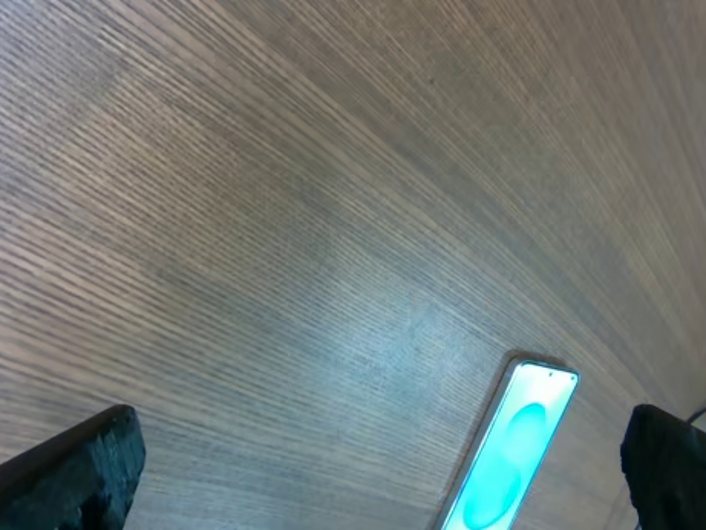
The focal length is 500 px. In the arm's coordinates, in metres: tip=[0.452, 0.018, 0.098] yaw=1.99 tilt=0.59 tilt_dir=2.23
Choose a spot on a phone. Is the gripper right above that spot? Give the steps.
Phone: at (536, 386)
Spot straight below the gripper: (220, 263)
Gap right in the image ≈ 0.182 m
Gap up in the image ≈ -0.113 m
Image right, in the arm's axes = (cos(yaw), sin(yaw)) = (cos(1.99), sin(1.99)) = (-0.407, 0.913)
Image up, in the arm's axes = (-sin(yaw), cos(yaw)) = (-0.913, -0.407)
Move = gap right × image right + gap up × image up = 0.182 × (-0.407, 0.913) + (-0.113) × (-0.913, -0.407) = (0.029, 0.212) m
Target = tip + move = (0.452, 0.018) + (0.029, 0.212) = (0.481, 0.230) m
Distance to move = √(0.029² + 0.212²) = 0.214 m
Lined up (within 0.02 m)? 0.214 ≥ 0.02, so no
